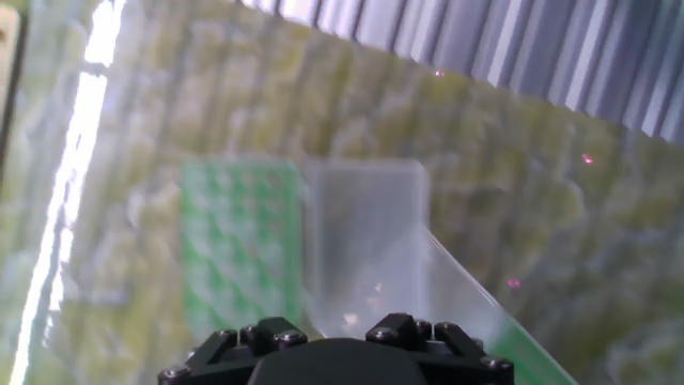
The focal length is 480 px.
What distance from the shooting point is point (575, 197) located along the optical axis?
46.8 cm

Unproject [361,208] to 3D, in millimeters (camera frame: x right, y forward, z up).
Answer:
(15, 447, -19)

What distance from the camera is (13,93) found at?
1.518 ft

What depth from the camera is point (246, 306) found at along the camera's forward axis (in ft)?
1.559

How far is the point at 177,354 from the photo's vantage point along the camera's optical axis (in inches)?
19.20

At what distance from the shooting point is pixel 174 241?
47.8 cm

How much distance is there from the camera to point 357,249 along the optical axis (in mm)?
447

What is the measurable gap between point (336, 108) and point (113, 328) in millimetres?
313

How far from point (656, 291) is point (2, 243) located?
2.102ft

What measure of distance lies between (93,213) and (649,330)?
1.835 ft

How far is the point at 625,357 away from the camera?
18.89 inches

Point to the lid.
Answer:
(368, 241)

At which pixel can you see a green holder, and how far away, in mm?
(237, 251), 475 mm

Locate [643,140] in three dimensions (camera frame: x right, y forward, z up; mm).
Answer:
(286, 464, 45)

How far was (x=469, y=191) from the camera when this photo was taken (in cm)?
46.9

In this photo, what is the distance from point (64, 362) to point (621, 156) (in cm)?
58.7
